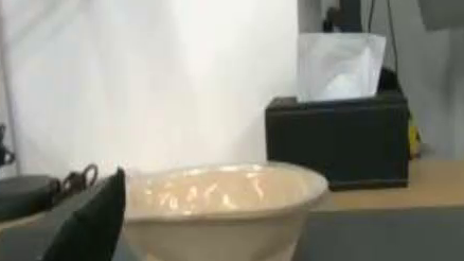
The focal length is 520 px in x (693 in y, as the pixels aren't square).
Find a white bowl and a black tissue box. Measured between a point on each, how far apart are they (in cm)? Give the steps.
White bowl: pixel (214, 230), depth ≈ 42.5 cm
Black tissue box: pixel (352, 140), depth ≈ 71.5 cm
Difference across the image ≈ 17.3 cm
Depth difference = 71.5 - 42.5 = 29.0 cm
Straight-line distance = sqrt(difference across the image^2 + depth difference^2) = sqrt(17.3^2 + 29.0^2) = 33.8 cm
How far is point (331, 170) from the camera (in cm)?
72.5
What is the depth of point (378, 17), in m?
2.846
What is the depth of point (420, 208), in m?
0.633
